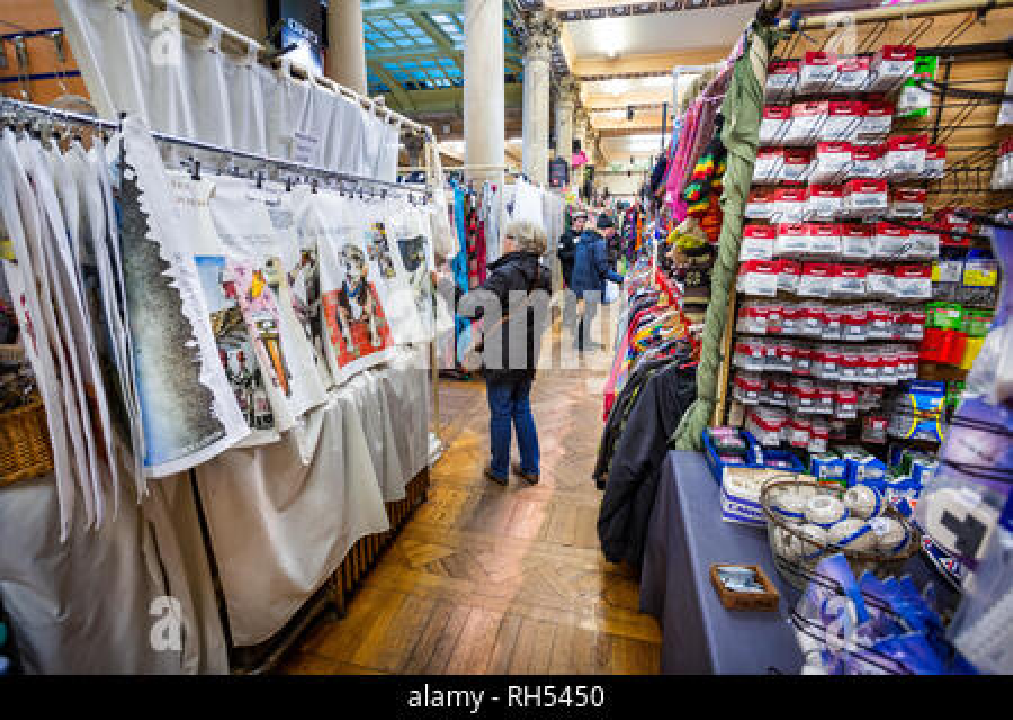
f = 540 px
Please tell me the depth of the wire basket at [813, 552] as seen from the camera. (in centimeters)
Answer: It's 103.9 cm away.
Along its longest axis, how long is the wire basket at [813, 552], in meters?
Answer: 0.290 m or so.
